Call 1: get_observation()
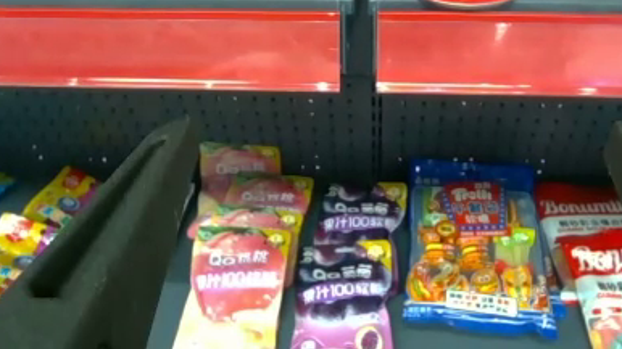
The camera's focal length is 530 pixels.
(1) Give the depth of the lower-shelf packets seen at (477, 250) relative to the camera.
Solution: about 0.591 metres
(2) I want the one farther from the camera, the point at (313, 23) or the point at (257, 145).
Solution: the point at (257, 145)
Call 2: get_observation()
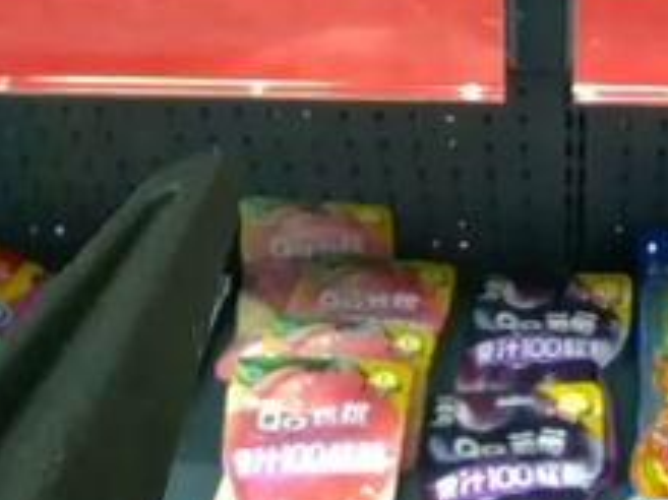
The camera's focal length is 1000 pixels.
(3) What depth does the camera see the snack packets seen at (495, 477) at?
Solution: about 0.585 metres
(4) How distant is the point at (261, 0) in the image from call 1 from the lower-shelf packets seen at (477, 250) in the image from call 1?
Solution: about 0.434 metres
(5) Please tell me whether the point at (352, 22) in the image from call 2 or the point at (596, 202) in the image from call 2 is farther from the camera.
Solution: the point at (596, 202) in the image from call 2
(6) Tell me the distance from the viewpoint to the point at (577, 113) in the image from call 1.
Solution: about 0.632 metres
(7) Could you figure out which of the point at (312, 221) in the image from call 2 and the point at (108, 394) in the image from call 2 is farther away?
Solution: the point at (312, 221) in the image from call 2
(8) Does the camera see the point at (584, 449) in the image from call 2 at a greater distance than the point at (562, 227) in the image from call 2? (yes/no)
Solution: no
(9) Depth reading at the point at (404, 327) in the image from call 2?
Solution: about 0.672 metres
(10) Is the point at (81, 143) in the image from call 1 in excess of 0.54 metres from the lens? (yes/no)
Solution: yes
